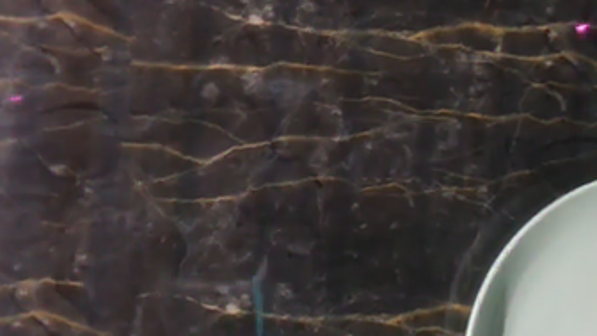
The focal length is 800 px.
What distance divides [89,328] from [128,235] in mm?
48

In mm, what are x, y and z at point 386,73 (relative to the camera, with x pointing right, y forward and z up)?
(45, 404, 48)

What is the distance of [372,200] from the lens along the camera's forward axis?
406 millimetres

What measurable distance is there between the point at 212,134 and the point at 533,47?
0.170 m

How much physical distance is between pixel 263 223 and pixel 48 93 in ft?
0.400

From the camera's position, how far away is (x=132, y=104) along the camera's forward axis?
1.323 ft

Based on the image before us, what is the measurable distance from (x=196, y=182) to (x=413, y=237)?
11.2 centimetres

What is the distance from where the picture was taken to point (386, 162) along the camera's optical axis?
405 millimetres

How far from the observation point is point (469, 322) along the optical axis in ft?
1.240

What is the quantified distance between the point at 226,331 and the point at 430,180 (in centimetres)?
12.7

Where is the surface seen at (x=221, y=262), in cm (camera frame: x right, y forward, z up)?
(-3.8, 40.6, -4.7)

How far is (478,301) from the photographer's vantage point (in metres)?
0.378

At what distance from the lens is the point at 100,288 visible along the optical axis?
1.331 ft

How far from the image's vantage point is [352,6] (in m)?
0.402

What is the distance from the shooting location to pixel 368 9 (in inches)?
15.85

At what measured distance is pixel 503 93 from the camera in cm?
40.4

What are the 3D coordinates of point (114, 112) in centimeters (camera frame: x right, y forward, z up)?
(-9.0, 40.4, 2.7)

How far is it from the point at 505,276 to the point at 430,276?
3.8 cm
